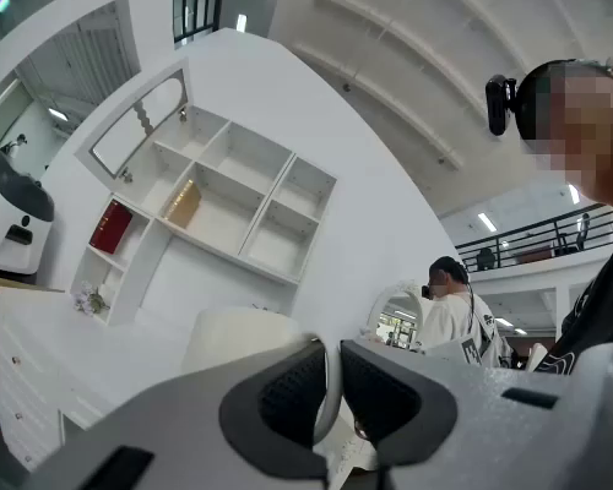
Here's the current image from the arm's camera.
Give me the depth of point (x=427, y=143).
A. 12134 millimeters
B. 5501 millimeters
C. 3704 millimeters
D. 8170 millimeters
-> C
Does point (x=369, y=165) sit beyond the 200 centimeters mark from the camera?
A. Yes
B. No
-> B
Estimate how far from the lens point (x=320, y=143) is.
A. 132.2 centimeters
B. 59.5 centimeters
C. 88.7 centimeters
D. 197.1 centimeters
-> A
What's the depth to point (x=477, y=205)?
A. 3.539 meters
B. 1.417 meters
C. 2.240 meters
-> A
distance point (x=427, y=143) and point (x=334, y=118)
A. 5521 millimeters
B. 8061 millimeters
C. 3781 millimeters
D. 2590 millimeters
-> C
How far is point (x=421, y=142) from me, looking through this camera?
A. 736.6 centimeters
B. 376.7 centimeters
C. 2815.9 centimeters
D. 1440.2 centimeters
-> B
